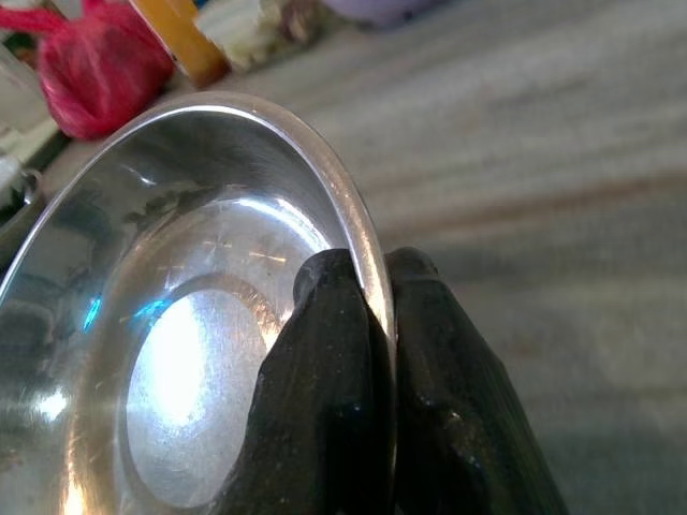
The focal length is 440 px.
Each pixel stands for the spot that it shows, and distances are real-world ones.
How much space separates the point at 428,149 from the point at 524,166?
1.71 inches

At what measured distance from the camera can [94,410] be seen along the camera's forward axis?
0.160 m

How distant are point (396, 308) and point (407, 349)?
0.033ft

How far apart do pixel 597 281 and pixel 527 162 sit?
5.3 centimetres

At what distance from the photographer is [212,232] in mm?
155

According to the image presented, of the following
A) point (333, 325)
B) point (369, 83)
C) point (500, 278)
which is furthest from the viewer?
point (369, 83)

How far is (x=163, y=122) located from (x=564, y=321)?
12.1 cm

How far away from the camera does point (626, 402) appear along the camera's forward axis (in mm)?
81

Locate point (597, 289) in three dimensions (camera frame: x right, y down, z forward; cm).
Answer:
(5.7, 0.8, 9.9)

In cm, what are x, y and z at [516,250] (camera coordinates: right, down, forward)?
(4.6, -0.1, 11.7)

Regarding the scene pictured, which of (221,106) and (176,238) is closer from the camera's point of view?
(221,106)

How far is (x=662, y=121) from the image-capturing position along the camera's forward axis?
0.408ft

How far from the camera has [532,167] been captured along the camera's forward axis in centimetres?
13.7

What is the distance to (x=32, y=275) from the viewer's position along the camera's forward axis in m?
0.154

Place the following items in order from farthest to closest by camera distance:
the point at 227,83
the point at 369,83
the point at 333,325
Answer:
the point at 227,83 > the point at 369,83 > the point at 333,325

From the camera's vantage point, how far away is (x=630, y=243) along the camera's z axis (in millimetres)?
103

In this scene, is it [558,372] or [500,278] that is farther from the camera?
[500,278]

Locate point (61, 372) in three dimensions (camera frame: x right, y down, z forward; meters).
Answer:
(-0.109, 0.046, 0.166)

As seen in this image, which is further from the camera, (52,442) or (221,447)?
(52,442)

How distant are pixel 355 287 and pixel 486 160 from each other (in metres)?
0.097

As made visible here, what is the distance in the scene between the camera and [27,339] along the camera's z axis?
0.155 meters

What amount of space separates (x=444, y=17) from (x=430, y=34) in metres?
0.020

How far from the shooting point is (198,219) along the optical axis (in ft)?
0.528
